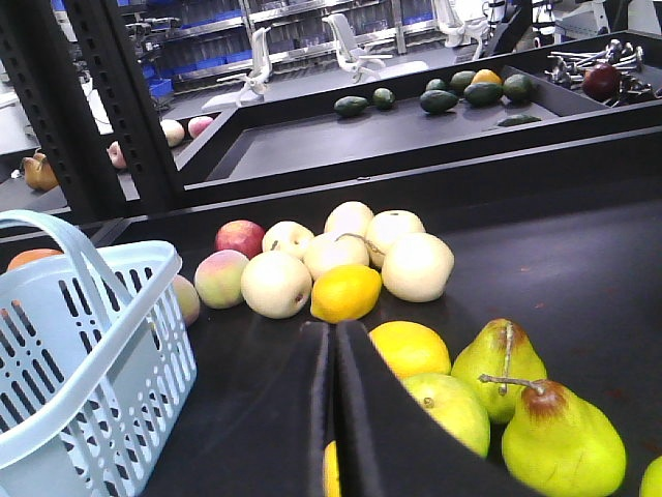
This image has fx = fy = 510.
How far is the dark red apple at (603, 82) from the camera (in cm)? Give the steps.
Actual span ≈ 7.3 cm
Opposite edges: (584, 76), (618, 87)
Span in the image = √((618 - 584)² + (87 - 76)²) = 36 px
Distance from the camera = focal length · actual span / span in the image = 510 · 7.3 / 36 = 103.4 cm
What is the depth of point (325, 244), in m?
0.65
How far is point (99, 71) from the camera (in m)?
0.78
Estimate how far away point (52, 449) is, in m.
0.33
